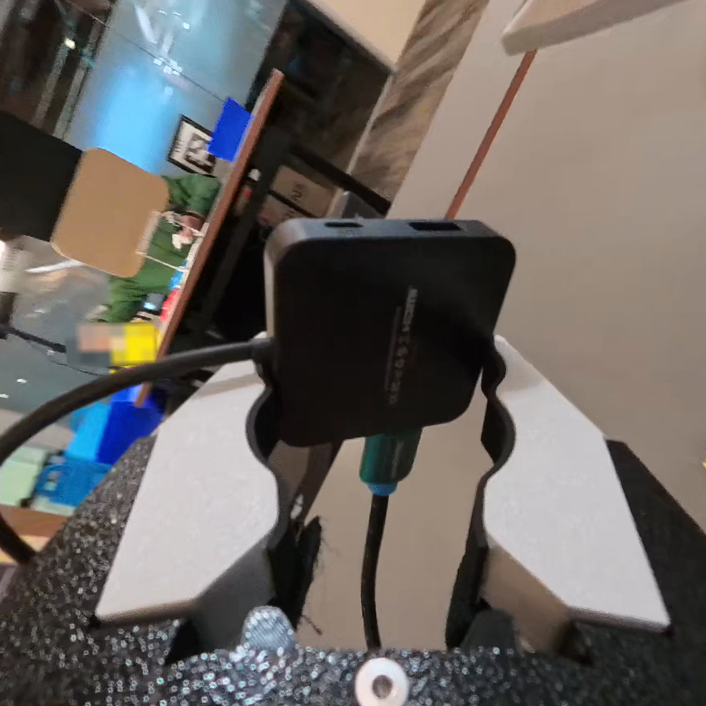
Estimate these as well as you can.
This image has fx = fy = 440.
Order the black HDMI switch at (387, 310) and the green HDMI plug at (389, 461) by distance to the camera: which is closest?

the black HDMI switch

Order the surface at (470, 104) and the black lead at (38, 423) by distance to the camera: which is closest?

the black lead at (38, 423)

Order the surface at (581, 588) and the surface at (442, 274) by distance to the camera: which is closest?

the surface at (581, 588)

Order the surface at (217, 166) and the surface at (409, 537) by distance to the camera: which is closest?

the surface at (409, 537)

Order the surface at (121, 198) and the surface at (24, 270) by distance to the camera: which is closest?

the surface at (121, 198)

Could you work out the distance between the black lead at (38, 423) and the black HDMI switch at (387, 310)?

about 82 mm

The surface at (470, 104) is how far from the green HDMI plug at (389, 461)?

about 484 mm

